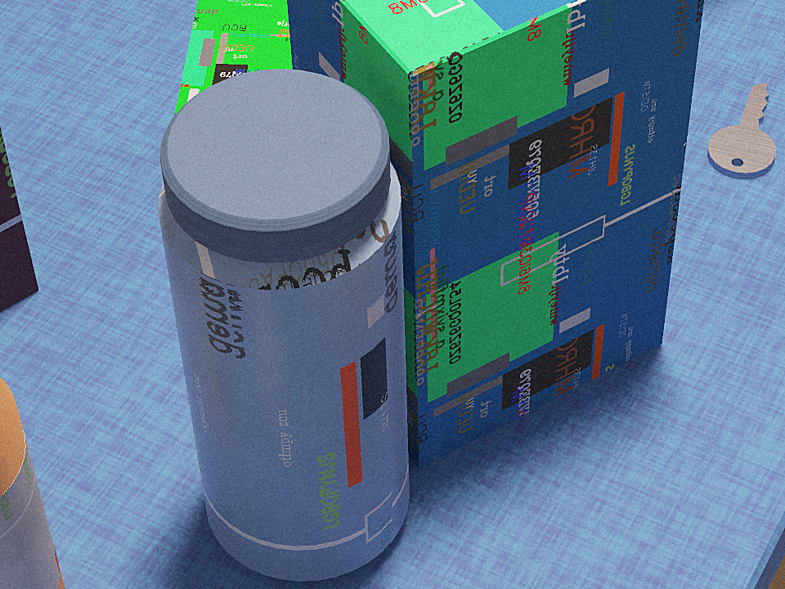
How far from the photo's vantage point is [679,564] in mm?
585

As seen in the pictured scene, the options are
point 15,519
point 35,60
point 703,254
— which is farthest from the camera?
point 35,60

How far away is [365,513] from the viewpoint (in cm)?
56.2

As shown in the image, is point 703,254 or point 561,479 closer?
point 561,479

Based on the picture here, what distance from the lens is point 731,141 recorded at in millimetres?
695

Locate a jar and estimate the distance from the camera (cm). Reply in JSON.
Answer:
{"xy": [290, 318], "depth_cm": 49.0}

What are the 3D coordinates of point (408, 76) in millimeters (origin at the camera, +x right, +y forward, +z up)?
(4, 489, 53)

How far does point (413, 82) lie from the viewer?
490 millimetres

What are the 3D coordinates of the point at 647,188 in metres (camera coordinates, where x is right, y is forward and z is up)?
(0.073, 0.576, 0.030)

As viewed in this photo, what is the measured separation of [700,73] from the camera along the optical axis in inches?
28.45

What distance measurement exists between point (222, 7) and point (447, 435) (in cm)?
18.6

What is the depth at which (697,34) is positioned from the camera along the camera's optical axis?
540 millimetres

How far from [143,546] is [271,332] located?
12.7cm

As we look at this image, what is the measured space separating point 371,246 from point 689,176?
0.23 m

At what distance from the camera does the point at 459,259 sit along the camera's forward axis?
1.801ft

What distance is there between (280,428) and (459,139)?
0.09 metres

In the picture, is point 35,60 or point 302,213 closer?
point 302,213

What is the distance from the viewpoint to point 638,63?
1.753ft
